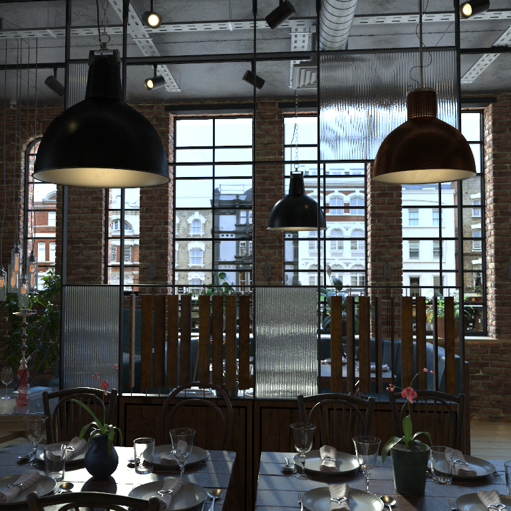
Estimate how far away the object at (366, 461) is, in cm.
205.2
